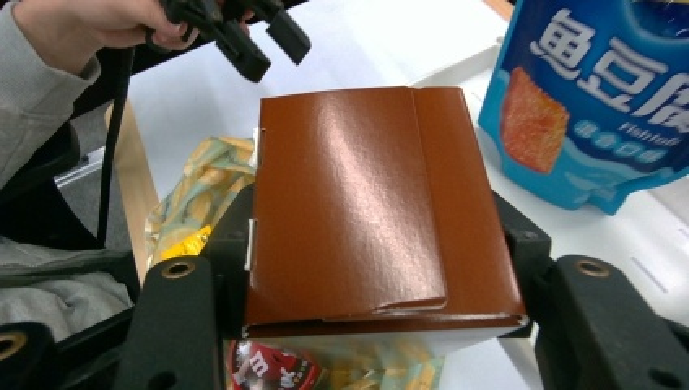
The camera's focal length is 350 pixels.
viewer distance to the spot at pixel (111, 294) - 39.0 centimetres
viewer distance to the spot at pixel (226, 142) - 32.2 centimetres
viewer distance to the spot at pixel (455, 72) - 41.0 centimetres
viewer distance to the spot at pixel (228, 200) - 33.6 centimetres
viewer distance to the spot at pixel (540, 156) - 31.3 centimetres
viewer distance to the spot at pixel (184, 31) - 27.2 centimetres
